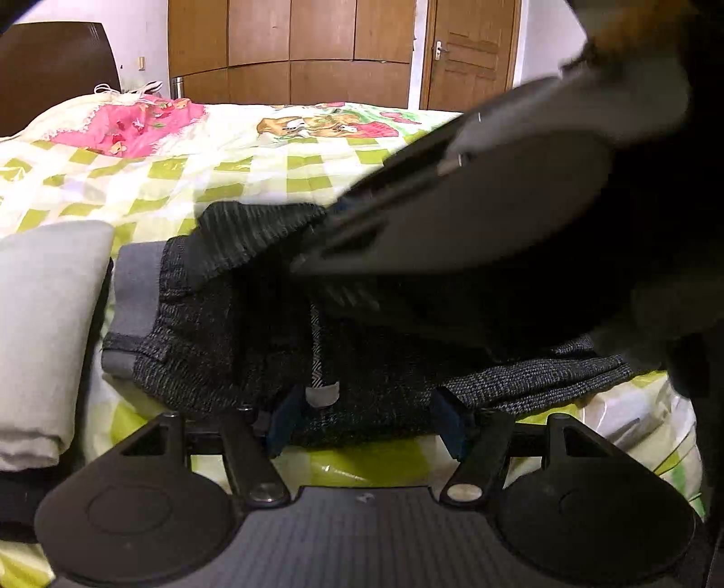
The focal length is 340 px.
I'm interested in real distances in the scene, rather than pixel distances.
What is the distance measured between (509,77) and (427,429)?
10.998ft

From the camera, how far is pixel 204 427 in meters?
0.09

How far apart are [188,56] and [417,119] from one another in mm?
1866

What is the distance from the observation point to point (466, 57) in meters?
2.18

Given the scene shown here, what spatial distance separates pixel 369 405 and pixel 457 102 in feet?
10.15

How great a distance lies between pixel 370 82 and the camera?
1.89 m

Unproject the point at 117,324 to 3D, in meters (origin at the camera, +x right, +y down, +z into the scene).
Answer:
(-0.155, 0.008, 0.170)

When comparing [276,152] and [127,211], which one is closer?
[127,211]

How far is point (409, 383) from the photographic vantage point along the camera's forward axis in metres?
0.17

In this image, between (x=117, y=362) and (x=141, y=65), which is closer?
(x=117, y=362)

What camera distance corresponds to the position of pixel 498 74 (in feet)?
7.53

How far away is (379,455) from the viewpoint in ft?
0.48

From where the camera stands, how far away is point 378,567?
41 millimetres

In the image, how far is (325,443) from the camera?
0.489 ft

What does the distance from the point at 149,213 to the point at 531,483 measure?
41.1 cm

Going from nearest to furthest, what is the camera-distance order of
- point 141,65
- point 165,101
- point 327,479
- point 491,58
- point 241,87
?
point 327,479, point 165,101, point 141,65, point 241,87, point 491,58

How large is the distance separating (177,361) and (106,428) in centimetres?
6.2

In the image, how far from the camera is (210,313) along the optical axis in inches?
6.92

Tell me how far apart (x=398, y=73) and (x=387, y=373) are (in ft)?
7.84

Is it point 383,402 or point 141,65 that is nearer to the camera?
point 383,402

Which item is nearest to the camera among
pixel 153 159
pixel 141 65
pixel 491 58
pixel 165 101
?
pixel 153 159

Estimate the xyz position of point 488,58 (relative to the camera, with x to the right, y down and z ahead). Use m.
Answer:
(1.100, -2.235, 2.186)

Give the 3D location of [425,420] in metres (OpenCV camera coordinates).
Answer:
(0.030, 0.053, 0.157)
